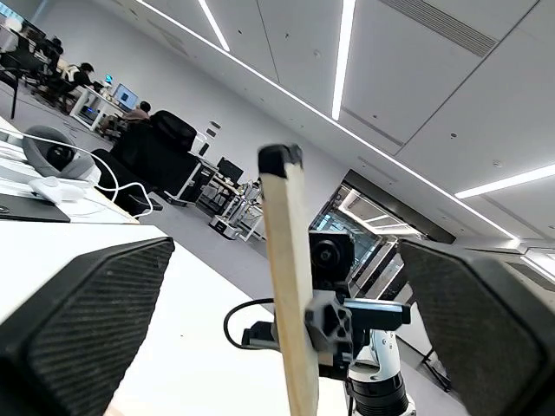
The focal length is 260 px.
Is the spot at column 503, row 35 further back in the scene than the leg near column 291, row 285? Write 1 for yes and 0 for no.
=> 1
Identify whichever of the spot at column 35, row 149 and the spot at column 8, row 252 lies farther from the camera.
=> spot at column 35, row 149
Depth estimate for the spot at column 109, row 255, please. Measure in mm. Digits only.
=> 63
